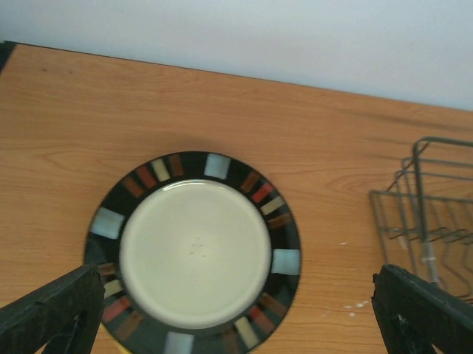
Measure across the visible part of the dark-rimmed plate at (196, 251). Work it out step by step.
True span ~ 22.0 cm
Edges: (84, 252), (300, 252)
Apparent span = 300 - 84 = 216 px
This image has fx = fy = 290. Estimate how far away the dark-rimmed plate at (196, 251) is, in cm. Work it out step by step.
Distance from the camera = focal length * true span / apparent span = 290 * 22.0 / 216 = 29.5 cm
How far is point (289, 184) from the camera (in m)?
0.430
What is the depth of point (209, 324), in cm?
28.3
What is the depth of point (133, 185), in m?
0.319
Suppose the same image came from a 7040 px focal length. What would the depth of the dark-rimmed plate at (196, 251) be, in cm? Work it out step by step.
Distance from the camera = focal length * true span / apparent span = 7040 * 22.0 / 216 = 717.0 cm
